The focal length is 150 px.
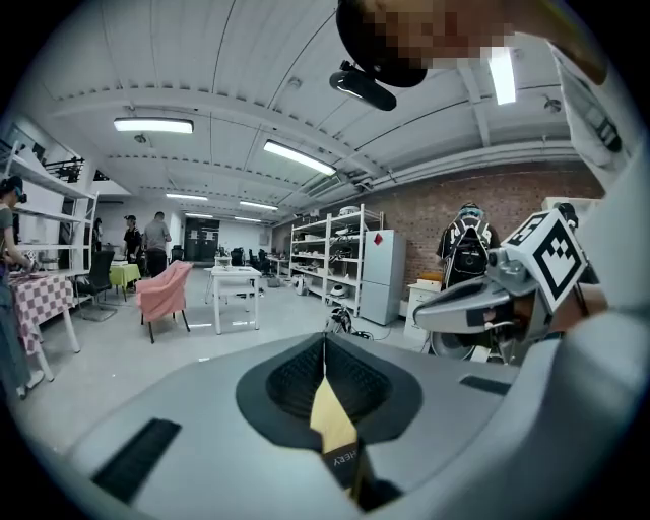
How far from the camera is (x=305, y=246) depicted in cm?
502.5

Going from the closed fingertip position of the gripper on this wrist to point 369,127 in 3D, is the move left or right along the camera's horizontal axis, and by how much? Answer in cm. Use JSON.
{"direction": "right", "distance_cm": 63.8}

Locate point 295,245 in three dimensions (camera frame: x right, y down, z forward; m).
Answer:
(-0.927, -0.472, 5.081)

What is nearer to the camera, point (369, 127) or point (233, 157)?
point (369, 127)

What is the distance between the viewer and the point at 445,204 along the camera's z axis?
1963 mm

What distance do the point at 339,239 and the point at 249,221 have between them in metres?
4.44

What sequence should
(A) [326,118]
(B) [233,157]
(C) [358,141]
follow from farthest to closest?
(B) [233,157] → (C) [358,141] → (A) [326,118]

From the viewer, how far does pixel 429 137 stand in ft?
5.29

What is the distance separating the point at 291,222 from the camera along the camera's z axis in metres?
5.81

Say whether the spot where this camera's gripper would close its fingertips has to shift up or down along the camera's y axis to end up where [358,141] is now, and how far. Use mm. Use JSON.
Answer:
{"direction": "up", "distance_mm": 1910}

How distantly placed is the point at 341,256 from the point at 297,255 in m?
1.86

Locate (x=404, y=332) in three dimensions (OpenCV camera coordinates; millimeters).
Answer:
(1188, 1065, 1948)

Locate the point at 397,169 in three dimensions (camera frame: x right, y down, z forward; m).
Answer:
(1.491, -1.801, 2.624)

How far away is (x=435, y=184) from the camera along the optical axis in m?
2.06

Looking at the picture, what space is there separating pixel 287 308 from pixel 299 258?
2437 mm

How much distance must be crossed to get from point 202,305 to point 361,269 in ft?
9.91

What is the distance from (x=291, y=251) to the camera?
4.89 m

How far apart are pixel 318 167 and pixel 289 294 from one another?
3027 mm

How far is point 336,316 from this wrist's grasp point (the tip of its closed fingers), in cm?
181.7

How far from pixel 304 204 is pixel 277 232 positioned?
1.61 metres

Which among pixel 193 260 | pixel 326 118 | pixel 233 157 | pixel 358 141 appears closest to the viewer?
pixel 326 118

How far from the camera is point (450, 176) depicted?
1.84 metres

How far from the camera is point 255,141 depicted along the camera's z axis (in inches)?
81.42

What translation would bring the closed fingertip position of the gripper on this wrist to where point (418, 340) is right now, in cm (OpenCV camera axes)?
(131.3, 106.7, 165.2)

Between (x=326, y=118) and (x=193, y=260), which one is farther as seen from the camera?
(x=193, y=260)

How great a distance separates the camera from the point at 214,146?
2.04 metres
